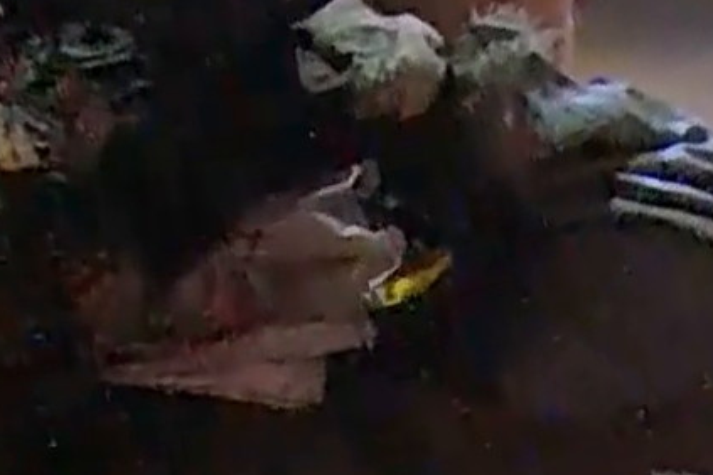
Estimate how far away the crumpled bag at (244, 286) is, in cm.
111.3
